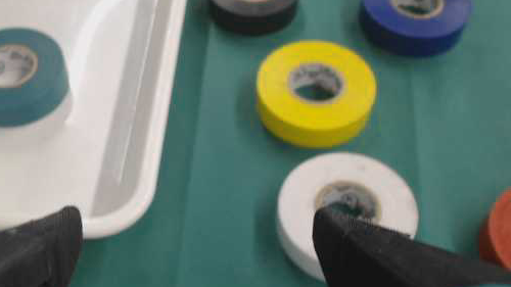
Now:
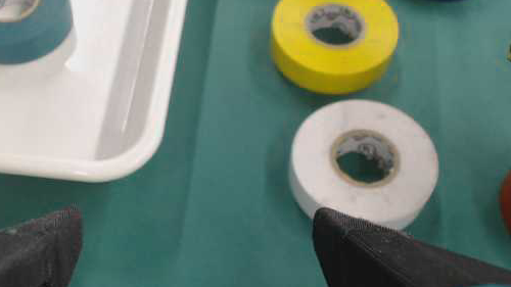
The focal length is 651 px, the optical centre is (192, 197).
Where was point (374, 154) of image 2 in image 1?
[357, 204]
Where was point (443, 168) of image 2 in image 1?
[422, 216]
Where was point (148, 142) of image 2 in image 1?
[143, 196]
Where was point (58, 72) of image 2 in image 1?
[55, 133]
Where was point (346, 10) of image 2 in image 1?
[327, 69]
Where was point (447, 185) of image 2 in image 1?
[428, 232]
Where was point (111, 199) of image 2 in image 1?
[107, 253]
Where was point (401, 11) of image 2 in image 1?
[377, 68]
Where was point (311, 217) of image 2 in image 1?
[298, 265]
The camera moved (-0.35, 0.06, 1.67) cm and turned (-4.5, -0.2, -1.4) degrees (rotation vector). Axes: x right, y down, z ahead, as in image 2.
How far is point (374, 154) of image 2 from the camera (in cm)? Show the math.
Same point in image 1: (357, 204)
Lens distortion: small
Corrected for the turn = (357, 204) rotated by (4.5, 0.2, 1.4) degrees = (360, 157)
Shift in x = 360 - 374 = -14 px
Pixels from centre = 360 - 192 = 168 px
Depth = (focal length × move right - pixels from centre × move ahead) / shift = (651 × (-0.35) - 168 × 1.67) / (-14) = (-227.85 - 280.56) / (-14) = -508.41 / (-14) = 36.3 cm
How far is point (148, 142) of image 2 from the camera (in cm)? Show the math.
Same point in image 1: (143, 196)
Lens distortion: small
Corrected for the turn = (143, 196) rotated by (4.5, 0.2, 1.4) degrees = (146, 144)
Shift in x = 146 - 148 = -2 px, too small to triangulate
Depth by eye ≈ 32.1 cm
